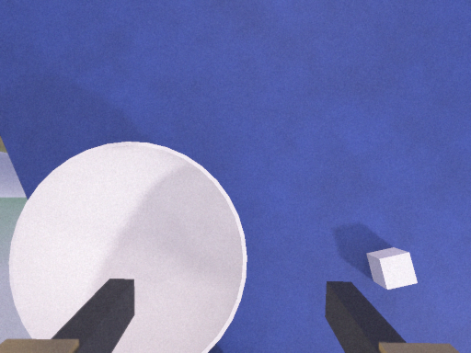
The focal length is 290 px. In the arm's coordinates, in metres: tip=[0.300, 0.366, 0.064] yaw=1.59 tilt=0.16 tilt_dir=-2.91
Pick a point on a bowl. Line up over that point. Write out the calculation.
Bowl: at (132, 236)
Going straight down, the gripper lands at: (235, 253)
Gap right in the image ≈ -0.106 m
Gap up in the image ≈ 0.006 m
Image right, in the arm's axes = (cos(yaw), sin(yaw)) = (cos(1.59), sin(1.59)) = (-0.019, 1.000)
Image up, in the arm's axes = (-sin(yaw), cos(yaw)) = (-1.000, -0.019)
Move = gap right · image right + gap up · image up = -0.106 · (-0.019, 1.000) + 0.006 · (-1.000, -0.019) = (-0.004, -0.106) m
New position = tip + move = (0.300, 0.366) + (-0.004, -0.106) = (0.296, 0.260) m
Length of the move = √((-0.004)² + (-0.106)²) = 0.106 m
Already lined up (within 0.02 m)? 0.106 ≥ 0.02, so no
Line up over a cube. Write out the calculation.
Cube: at (392, 267)
Going straight down, the gripper lands at: (235, 253)
Gap right in the image ≈ 0.142 m
Gap up in the image ≈ -0.014 m
Image right, in the arm's axes = (cos(yaw), sin(yaw)) = (cos(1.59), sin(1.59)) = (-0.019, 1.000)
Image up, in the arm's axes = (-sin(yaw), cos(yaw)) = (-1.000, -0.019)
Move = gap right · image right + gap up · image up = 0.142 · (-0.019, 1.000) + (-0.014) · (-1.000, -0.019) = (0.011, 0.142) m
New position = tip + move = (0.300, 0.366) + (0.011, 0.142) = (0.311, 0.508) m
Length of the move = √(0.011² + 0.142²) = 0.142 m
Already lined up (within 0.02 m)? 0.142 ≥ 0.02, so no
